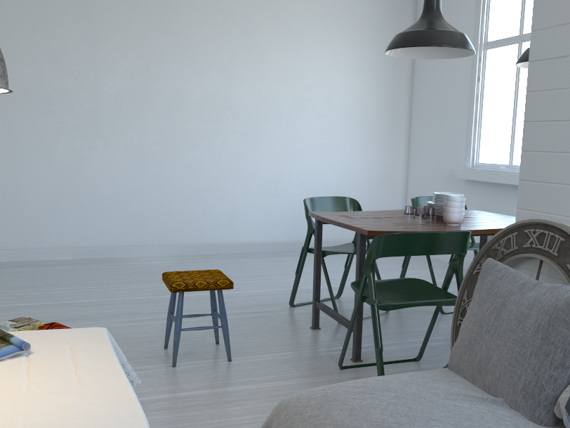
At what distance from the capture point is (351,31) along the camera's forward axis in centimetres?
840

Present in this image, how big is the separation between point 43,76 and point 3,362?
5830 millimetres

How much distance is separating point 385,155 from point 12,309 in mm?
5344

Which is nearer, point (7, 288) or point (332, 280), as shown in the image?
point (7, 288)

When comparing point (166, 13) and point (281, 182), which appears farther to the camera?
point (281, 182)

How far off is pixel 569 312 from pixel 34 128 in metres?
6.58

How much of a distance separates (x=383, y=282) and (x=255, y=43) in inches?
191

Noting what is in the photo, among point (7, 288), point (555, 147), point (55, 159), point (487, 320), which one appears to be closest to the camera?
point (487, 320)

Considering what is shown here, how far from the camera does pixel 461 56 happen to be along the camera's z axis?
4702 millimetres

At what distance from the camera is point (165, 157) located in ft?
25.6

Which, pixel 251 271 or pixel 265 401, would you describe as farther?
pixel 251 271

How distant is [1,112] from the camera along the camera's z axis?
23.5 feet

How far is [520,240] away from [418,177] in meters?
5.61

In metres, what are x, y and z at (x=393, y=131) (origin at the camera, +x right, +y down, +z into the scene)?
(1.53, -1.16, 8.77)

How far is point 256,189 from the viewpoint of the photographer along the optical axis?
8.23 metres

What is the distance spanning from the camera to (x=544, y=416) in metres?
2.10

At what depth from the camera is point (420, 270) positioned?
7329mm

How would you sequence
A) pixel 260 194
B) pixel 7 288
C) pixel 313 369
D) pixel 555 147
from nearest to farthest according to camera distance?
pixel 555 147, pixel 313 369, pixel 7 288, pixel 260 194

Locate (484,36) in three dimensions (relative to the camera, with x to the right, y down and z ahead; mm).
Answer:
(2321, -2059, 7280)

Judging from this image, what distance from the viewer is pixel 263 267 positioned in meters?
7.33

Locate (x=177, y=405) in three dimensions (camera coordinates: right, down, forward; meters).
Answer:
(-0.60, 1.07, 3.45)

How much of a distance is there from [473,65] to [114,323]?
5.08m

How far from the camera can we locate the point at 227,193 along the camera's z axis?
811 cm
